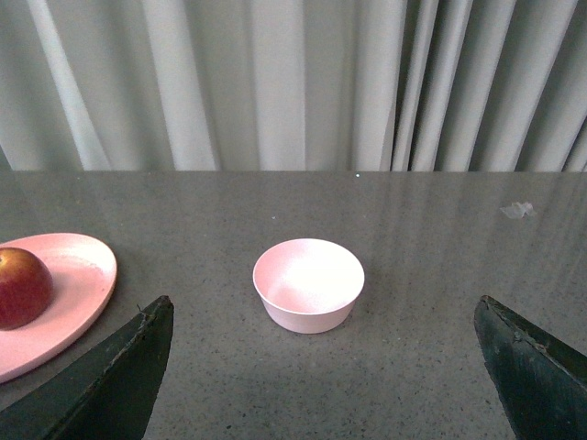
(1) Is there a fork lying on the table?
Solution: No, there isn't.
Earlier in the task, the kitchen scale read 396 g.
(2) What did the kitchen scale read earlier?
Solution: 396 g
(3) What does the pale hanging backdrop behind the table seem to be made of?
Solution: Fabric
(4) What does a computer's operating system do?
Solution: It manages the computer's hardware and lets other programs run on it.
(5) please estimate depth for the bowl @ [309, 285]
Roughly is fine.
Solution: The z-distance from the camera to the bowl @ [309, 285] is 448 millimeters.
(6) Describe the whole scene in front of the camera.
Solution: A dark grey tabletop holds a pale pink bowl near the middle and a pink plate with a red fruit on it at the left. Light-coloured curtains hang behind the table. Two dark gripper fingers reach in from the lower left and lower right.
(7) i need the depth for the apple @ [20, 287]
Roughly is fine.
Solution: The depth of the apple @ [20, 287] is 371 millimeters.
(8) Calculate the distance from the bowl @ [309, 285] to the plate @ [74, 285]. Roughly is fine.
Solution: A string stretched from the bowl @ [309, 285] to the plate @ [74, 285] would measure 285 millimeters.
